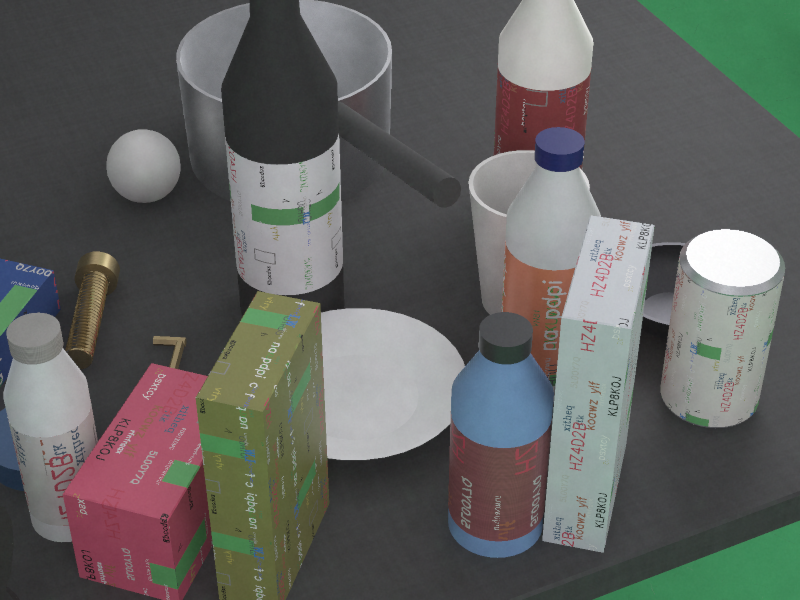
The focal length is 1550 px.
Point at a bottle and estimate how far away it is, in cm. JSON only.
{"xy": [499, 442], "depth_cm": 88.2}
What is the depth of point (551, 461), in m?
0.909
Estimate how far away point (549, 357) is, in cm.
102.4
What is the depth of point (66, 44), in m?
1.416
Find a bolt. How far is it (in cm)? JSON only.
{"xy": [90, 304], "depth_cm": 109.4}
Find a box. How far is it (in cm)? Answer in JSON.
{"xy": [145, 492], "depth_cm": 88.6}
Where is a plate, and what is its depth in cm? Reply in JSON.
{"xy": [384, 382], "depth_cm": 106.0}
